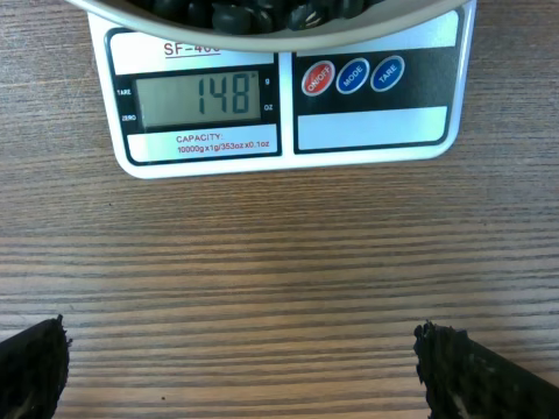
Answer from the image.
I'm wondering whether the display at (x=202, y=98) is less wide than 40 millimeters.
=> yes
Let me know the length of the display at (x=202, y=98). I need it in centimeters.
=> I'd put the display at (x=202, y=98) at 5.0 centimeters.
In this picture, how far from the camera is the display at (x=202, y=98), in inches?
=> Maybe 6.2 inches.
